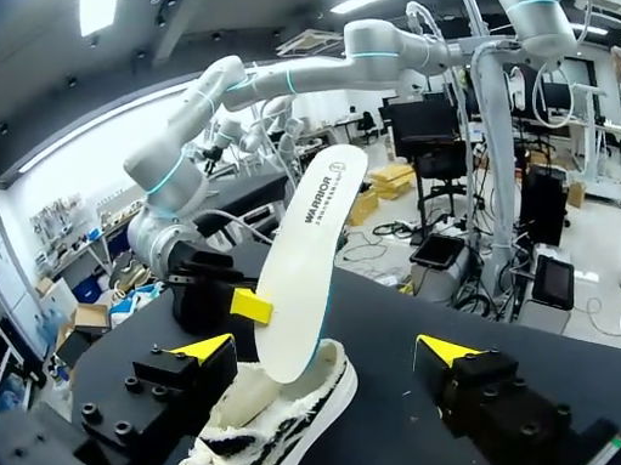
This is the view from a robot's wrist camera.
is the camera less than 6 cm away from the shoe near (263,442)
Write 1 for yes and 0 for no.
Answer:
0
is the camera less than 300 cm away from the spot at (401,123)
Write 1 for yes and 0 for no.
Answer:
1
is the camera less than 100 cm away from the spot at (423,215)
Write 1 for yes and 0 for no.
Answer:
0
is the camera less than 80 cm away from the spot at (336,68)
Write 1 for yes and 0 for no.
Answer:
1
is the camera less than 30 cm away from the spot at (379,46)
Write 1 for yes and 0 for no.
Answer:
0
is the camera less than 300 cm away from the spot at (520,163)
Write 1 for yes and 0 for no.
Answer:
1
